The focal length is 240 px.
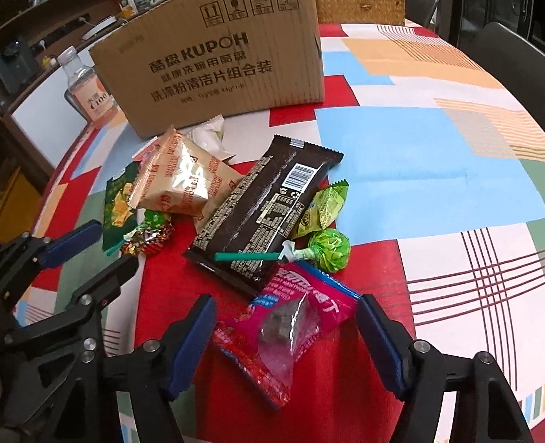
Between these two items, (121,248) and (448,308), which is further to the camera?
(121,248)

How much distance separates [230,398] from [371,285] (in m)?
0.109

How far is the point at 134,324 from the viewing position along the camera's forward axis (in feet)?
0.497

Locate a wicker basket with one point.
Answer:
[362,7]

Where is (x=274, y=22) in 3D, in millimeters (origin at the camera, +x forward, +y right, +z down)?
(156, -1, -170)

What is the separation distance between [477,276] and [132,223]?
0.276m

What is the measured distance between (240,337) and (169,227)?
0.349 feet

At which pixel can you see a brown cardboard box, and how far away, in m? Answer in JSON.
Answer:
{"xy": [220, 54], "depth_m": 0.185}

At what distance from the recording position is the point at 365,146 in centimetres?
19.2

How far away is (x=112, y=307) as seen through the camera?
0.163 metres

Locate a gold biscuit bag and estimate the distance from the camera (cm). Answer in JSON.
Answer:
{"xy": [177, 180], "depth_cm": 15.6}

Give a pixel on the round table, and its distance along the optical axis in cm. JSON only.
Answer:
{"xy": [460, 157], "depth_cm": 16.7}

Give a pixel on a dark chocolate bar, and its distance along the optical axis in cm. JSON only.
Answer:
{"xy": [267, 204], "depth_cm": 16.1}

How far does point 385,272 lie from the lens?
0.443 feet

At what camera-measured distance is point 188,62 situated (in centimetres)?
19.0

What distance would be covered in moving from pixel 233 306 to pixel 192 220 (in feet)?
0.261

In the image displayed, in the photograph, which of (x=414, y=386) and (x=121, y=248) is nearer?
(x=414, y=386)

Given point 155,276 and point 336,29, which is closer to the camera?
point 155,276

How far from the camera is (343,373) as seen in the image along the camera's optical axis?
0.110 metres

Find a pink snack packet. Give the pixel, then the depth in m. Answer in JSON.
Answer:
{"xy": [287, 330], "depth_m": 0.105}

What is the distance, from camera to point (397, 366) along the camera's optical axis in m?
0.061

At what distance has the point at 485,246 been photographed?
12.4 cm

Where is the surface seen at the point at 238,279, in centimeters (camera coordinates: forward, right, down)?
(14.3, -2.0, 3.5)
